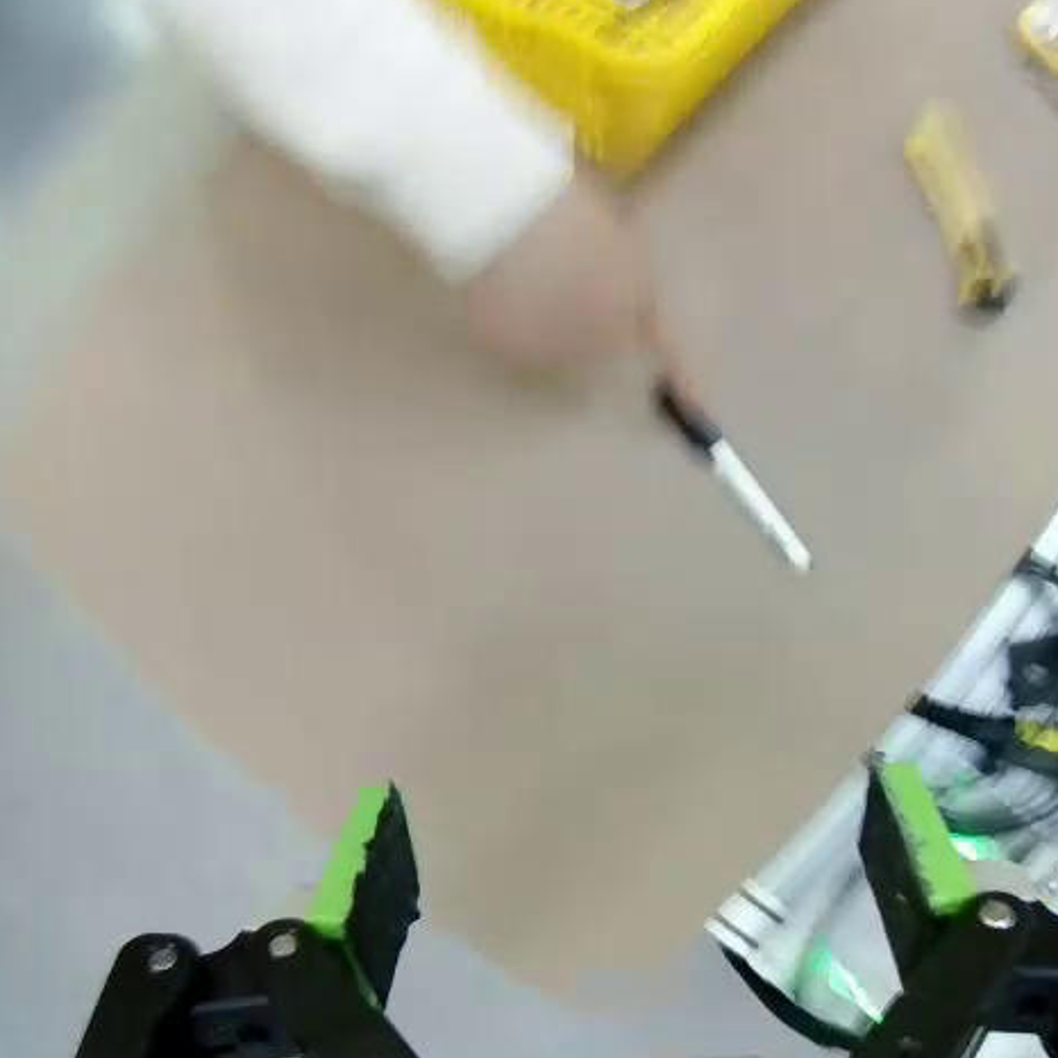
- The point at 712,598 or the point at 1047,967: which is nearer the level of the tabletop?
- The one that's lower is the point at 712,598.
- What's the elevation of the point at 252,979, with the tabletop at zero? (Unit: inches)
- The point at 252,979 is 15.0 inches above the tabletop.
